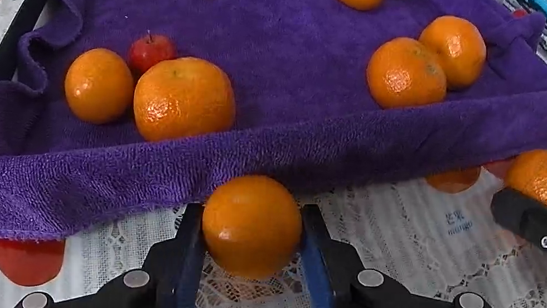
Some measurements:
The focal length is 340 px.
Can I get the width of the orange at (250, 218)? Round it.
around 3 cm

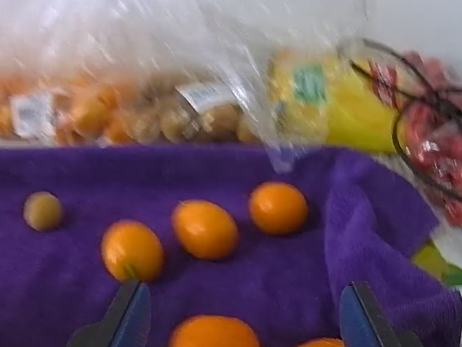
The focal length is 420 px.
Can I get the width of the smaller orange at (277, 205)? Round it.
around 4 cm

